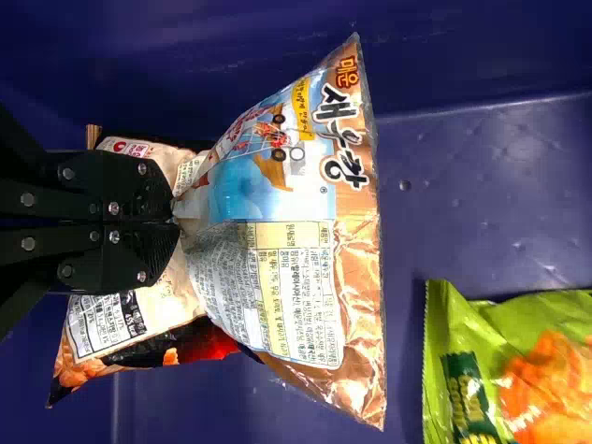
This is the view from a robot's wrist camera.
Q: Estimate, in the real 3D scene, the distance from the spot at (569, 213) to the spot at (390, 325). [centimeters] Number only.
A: 13.7
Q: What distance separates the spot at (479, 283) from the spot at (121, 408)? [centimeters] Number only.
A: 26.4
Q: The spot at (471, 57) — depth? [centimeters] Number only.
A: 21.6
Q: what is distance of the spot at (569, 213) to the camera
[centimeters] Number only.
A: 23.4
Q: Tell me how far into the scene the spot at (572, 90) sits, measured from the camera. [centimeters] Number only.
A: 24.5
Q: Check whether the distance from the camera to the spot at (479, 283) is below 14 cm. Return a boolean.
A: false
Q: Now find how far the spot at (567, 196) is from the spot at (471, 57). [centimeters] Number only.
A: 11.1
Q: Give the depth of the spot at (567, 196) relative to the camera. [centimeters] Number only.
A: 23.6
